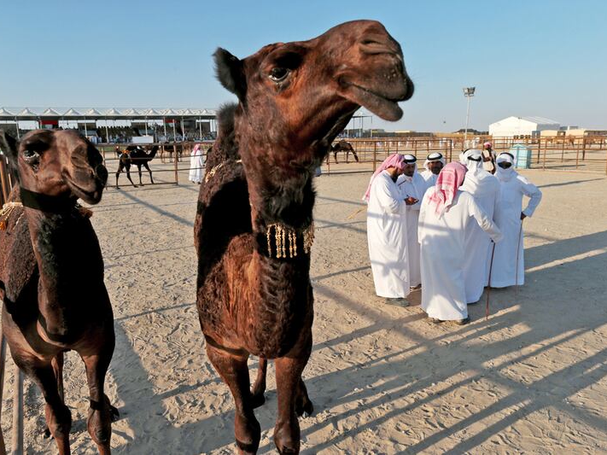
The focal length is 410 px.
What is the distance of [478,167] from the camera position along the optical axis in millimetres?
5742

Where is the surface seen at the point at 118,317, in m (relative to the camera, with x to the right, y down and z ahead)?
(-2.15, 1.05, 4.73)

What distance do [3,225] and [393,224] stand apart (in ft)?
14.1

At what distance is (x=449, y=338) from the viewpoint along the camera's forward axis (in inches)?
178

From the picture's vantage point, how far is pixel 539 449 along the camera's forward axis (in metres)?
2.87

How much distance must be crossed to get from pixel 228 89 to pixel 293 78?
0.29 metres

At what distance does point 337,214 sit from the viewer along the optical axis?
10.7 metres

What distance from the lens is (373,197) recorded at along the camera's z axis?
18.0ft

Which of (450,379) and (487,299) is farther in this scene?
(487,299)

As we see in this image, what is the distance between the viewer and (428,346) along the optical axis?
171 inches

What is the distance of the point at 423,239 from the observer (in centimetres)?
508

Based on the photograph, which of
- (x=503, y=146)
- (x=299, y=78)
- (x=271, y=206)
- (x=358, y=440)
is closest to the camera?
(x=299, y=78)

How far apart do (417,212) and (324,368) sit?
3121 mm

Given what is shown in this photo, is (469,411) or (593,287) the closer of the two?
(469,411)

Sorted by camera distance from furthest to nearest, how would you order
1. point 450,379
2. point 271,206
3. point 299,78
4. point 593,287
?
point 593,287 → point 450,379 → point 271,206 → point 299,78

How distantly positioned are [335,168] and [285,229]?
23.3m

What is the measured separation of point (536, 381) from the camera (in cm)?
369

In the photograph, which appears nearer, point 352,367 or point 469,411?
point 469,411

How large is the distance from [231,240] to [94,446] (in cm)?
192

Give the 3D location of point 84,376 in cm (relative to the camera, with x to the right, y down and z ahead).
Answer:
(-196, 133, 363)

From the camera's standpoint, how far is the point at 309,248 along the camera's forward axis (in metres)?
1.68

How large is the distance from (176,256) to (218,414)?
4.33m

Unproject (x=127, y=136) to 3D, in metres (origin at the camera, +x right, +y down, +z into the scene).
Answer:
(-22.11, -11.48, 51.27)
